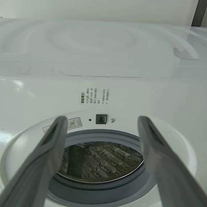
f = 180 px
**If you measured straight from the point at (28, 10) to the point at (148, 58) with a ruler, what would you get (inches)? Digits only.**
24.9

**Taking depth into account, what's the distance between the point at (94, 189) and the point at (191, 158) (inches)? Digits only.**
13.7

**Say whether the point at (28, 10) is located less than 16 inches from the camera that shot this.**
No.

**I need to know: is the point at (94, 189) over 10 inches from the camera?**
Yes.

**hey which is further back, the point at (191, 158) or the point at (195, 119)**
point at (191, 158)

